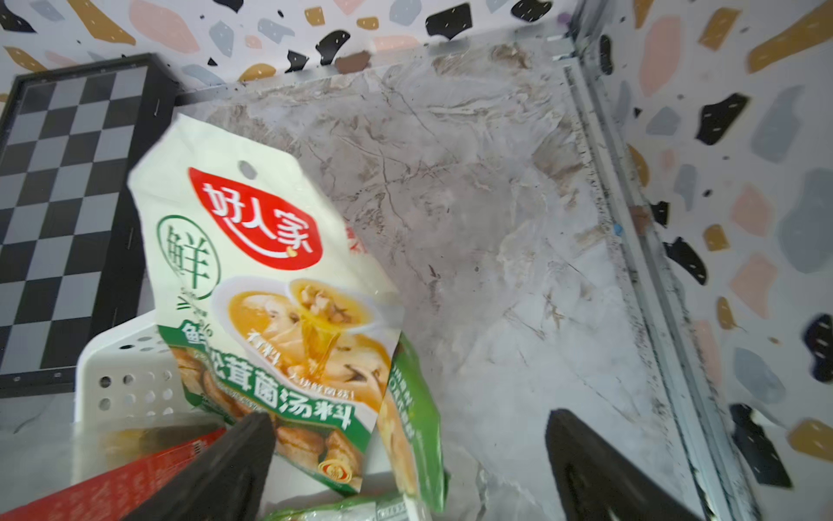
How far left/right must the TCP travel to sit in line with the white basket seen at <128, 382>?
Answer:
8.9 in to the left
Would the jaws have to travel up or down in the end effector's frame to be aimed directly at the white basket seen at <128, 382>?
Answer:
down
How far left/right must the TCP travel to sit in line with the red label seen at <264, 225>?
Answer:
2.9 in to the left
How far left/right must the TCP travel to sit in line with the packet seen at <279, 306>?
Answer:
3.0 in to the left
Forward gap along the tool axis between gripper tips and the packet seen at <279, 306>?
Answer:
approximately 2.9 in
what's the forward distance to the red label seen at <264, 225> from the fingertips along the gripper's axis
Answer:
approximately 3.0 in
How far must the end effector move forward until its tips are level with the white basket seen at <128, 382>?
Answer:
approximately 4.0 in
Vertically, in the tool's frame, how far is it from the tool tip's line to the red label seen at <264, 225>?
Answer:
1.4 in up
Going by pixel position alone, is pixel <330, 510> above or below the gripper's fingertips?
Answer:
below
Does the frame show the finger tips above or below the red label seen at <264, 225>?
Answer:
below
